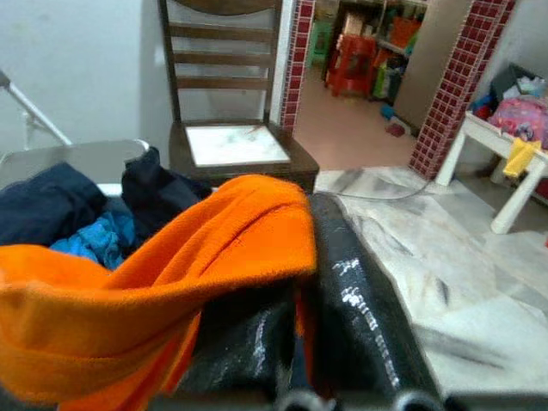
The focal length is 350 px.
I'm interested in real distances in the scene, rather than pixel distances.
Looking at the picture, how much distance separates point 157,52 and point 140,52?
0.173 ft

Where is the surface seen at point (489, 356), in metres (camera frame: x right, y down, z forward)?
(0.646, 0.454, 1.063)

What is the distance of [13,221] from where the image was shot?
1.178 ft

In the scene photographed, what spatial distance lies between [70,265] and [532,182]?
1.69 metres

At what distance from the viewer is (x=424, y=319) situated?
1.14m

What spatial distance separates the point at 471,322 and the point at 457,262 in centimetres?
29.2

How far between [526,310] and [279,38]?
4.174 ft

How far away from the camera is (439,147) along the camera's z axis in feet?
5.95

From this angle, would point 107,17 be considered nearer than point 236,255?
No

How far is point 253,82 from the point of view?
1217 mm

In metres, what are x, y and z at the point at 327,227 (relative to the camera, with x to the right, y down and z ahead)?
(0.011, 0.005, 0.072)

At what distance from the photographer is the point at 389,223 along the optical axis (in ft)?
5.09

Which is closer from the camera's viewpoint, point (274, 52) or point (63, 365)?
point (63, 365)

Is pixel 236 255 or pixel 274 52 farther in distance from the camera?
pixel 274 52

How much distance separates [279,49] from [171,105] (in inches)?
16.38

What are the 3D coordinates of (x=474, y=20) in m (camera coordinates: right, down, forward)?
(0.893, -0.827, 1.565)

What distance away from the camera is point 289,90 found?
1339 millimetres

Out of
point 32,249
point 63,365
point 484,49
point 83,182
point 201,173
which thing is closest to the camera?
point 63,365

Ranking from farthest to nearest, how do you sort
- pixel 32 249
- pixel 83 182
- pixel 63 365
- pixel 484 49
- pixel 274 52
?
pixel 484 49, pixel 274 52, pixel 83 182, pixel 32 249, pixel 63 365

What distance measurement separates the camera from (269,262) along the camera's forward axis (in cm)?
6.1

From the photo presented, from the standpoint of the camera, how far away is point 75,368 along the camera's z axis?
8.8 centimetres

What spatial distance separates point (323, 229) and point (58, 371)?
0.08 meters

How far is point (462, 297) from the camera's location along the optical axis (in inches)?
48.95
